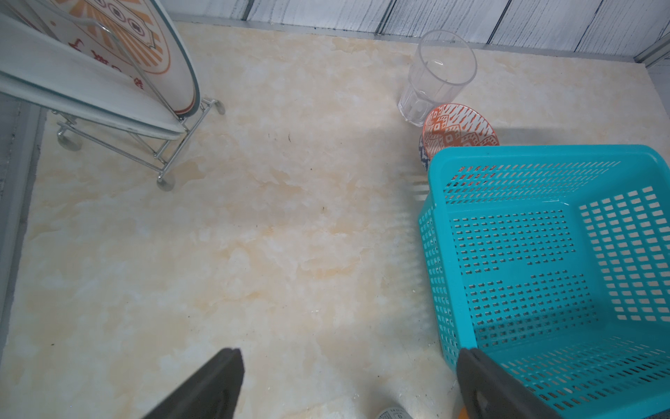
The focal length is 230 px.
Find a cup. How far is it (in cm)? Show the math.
Position in the image: (443, 54)
Edges: (409, 70), (462, 89)
Apparent size = √((462 - 409)² + (89 - 70)²) = 56 px
Actual size ≈ 7.1 cm
Depth = focal length · actual size / apparent size = 230 · 7.1 / 56 = 29.2 cm
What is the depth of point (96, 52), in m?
0.220
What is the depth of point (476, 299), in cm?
31.7
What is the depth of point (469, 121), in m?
0.329
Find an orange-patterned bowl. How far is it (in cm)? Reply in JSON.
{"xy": [454, 125], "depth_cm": 33.6}
